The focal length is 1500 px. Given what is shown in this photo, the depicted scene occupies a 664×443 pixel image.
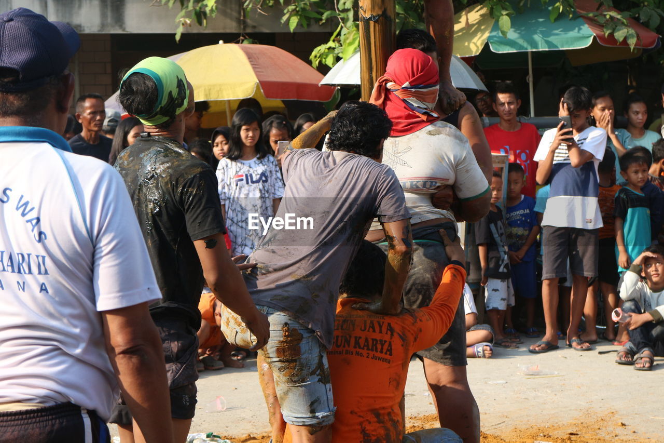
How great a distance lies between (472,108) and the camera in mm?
7723

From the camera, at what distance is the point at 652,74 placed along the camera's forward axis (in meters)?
21.0

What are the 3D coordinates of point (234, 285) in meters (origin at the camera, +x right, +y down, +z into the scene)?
(-0.35, 0.23, 5.43)

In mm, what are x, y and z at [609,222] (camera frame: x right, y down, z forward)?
(2723, 10, 14742)

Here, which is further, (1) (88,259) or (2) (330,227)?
(2) (330,227)

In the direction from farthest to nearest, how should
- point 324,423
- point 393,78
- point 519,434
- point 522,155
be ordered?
point 522,155, point 519,434, point 393,78, point 324,423

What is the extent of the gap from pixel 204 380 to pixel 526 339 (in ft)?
13.2

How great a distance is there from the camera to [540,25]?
16516 millimetres

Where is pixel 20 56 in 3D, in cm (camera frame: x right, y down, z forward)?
(-72, -38, 347)

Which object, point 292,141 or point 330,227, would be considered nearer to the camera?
point 330,227

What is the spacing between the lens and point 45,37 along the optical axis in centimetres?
356

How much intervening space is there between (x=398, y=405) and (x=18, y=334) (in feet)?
10.2

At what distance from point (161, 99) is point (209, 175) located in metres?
0.38

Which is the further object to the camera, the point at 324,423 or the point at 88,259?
the point at 324,423

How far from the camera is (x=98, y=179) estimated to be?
345 cm

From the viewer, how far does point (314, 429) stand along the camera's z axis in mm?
5949

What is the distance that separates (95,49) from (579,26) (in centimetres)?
876

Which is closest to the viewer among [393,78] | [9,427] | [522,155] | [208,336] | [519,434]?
[9,427]

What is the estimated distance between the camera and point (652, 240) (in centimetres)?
1459

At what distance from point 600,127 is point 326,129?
8326mm

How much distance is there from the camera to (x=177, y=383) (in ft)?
18.5

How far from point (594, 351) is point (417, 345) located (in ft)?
24.9

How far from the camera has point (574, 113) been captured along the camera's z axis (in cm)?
1389
